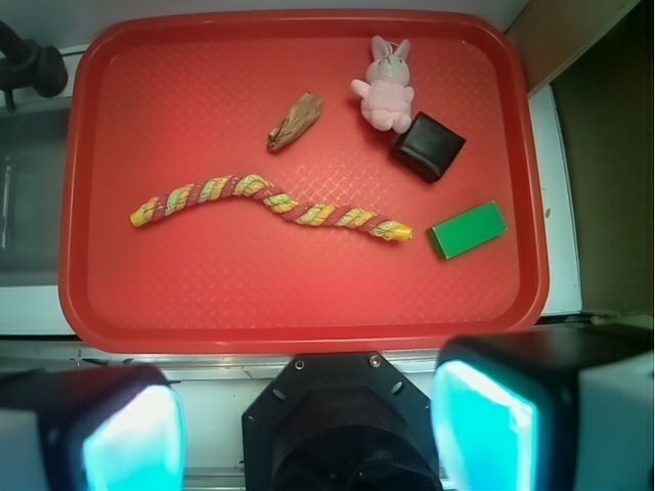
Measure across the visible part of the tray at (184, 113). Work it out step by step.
Real size ≈ 41.3 cm
Edges: (64, 188), (536, 177)
Size in pixels = sqrt((536 - 64)^2 + (188 - 177)^2) = 472 px
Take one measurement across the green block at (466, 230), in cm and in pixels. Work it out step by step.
Real size ≈ 3.3 cm
Edges: (459, 213), (475, 248)
Size in pixels = sqrt((475 - 459)^2 + (248 - 213)^2) = 38 px
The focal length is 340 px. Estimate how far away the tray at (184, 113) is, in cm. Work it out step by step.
Depth = focal length * real size / size in pixels = 340 * 41.3 / 472 = 29.7 cm
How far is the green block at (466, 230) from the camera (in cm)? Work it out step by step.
Depth = focal length * real size / size in pixels = 340 * 3.3 / 38 = 29.5 cm
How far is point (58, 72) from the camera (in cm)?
29.9
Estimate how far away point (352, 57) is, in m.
0.308
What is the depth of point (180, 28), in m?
0.295
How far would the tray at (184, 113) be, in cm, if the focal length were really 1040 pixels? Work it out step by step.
Depth = focal length * real size / size in pixels = 1040 * 41.3 / 472 = 91.0 cm
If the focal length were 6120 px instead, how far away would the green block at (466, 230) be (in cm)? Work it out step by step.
Depth = focal length * real size / size in pixels = 6120 * 3.3 / 38 = 531.5 cm
